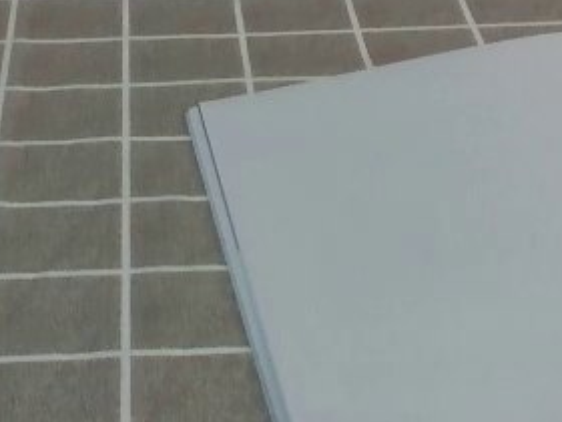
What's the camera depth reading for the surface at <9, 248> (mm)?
Around 385 mm.
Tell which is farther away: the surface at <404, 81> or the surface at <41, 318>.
The surface at <404, 81> is deeper.
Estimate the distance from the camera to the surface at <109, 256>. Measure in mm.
Roughly 384 mm from the viewpoint.
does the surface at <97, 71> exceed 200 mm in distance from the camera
yes
